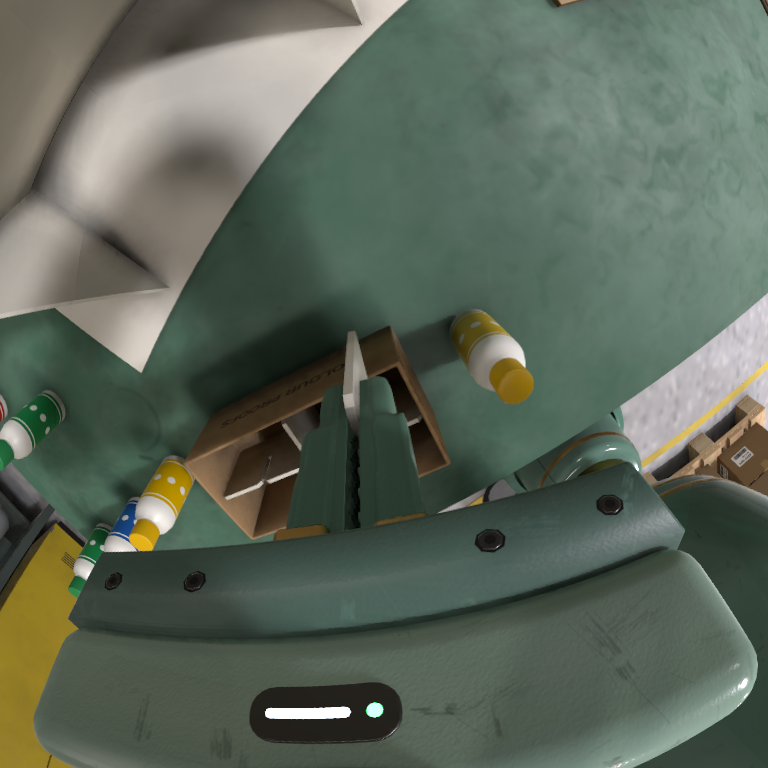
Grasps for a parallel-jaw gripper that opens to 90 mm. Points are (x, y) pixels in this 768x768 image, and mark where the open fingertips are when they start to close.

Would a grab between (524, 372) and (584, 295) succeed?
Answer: No

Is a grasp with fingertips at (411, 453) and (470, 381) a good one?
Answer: No

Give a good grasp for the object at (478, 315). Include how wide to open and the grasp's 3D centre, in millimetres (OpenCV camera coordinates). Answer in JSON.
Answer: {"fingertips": [[461, 389], [530, 334]], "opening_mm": 57, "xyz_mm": [72, -14, 250]}

